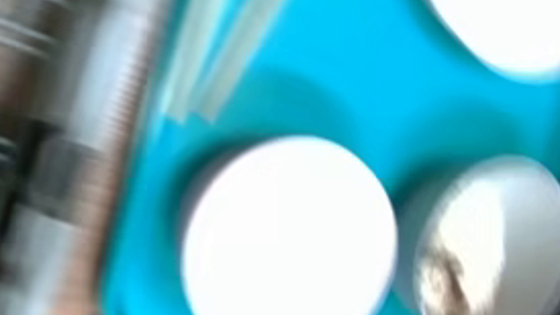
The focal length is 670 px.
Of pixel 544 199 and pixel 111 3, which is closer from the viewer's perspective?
pixel 111 3

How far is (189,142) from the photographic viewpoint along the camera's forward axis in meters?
0.360

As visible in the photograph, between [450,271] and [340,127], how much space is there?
0.122m

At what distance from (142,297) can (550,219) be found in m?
0.265

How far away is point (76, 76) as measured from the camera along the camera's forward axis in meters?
0.255

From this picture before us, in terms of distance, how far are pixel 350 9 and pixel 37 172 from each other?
8.47 inches

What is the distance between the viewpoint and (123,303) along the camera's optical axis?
0.358 meters

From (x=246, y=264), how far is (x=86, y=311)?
0.091 metres

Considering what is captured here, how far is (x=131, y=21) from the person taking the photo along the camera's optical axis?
23.2cm

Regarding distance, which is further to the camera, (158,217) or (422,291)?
(422,291)

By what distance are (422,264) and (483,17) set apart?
15.7 cm

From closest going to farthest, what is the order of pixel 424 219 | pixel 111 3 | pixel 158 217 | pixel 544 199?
1. pixel 111 3
2. pixel 158 217
3. pixel 424 219
4. pixel 544 199

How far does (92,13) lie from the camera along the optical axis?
0.856 feet

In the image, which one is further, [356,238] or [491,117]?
[491,117]

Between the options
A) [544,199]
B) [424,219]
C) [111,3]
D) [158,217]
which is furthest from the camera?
[544,199]

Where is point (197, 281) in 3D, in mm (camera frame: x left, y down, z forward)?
(42, 62, 334)

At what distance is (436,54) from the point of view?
0.434 m

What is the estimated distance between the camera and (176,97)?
34.9 cm

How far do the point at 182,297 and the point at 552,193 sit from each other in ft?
0.785

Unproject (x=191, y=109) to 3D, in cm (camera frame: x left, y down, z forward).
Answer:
(4.9, -2.6, 35.6)

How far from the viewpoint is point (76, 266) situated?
34.5 cm

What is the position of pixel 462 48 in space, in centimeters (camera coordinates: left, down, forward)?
(-11.1, -6.8, 44.3)

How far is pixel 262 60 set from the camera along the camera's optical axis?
1.226 ft
